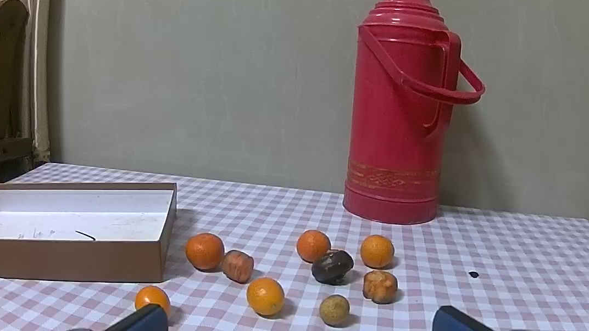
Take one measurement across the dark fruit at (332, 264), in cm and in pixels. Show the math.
Physical span ~ 3.8 cm
Opposite edges: (321, 282), (342, 251)
Span in pixels = sqrt((342 - 321)**2 + (282 - 251)**2) = 37 px
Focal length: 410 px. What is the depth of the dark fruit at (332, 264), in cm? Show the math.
Depth = focal length * physical span / span in pixels = 410 * 3.8 / 37 = 42.1 cm
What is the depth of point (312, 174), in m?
0.753
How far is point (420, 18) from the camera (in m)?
0.506
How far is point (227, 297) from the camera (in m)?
0.374
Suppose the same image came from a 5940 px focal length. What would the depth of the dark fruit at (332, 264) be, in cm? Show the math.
Depth = focal length * physical span / span in pixels = 5940 * 3.8 / 37 = 610.1 cm
